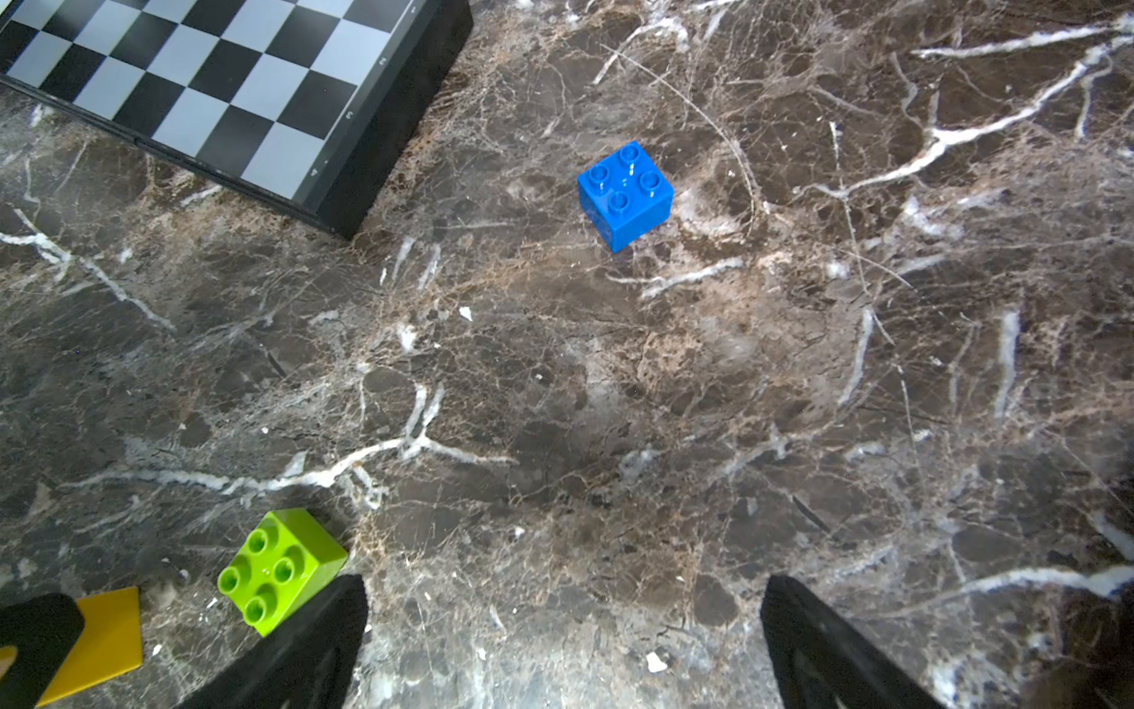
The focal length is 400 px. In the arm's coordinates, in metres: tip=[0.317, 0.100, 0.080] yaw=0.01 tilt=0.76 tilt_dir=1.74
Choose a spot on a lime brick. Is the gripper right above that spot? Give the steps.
Lime brick: pixel (289, 559)
Spot straight below the gripper: (589, 548)
Offset right in the picture ≈ -0.113 m
Offset up in the picture ≈ -0.004 m
Picture right, in the arm's axes = (cos(yaw), sin(yaw)) = (cos(0.01), sin(0.01)) = (1.000, 0.010)
Picture up, in the arm's axes = (-sin(yaw), cos(yaw)) = (-0.010, 1.000)
Move = offset right × picture right + offset up × picture up = -0.113 × (1.000, 0.010) + (-0.004) × (-0.010, 1.000) = (-0.113, -0.005) m
Target = tip + move = (0.317, 0.100) + (-0.113, -0.005) = (0.204, 0.095) m
Distance to move = √((-0.113)² + (-0.005)²) = 0.113 m
Lined up (within 0.02 m)? 0.113 ≥ 0.02, so no
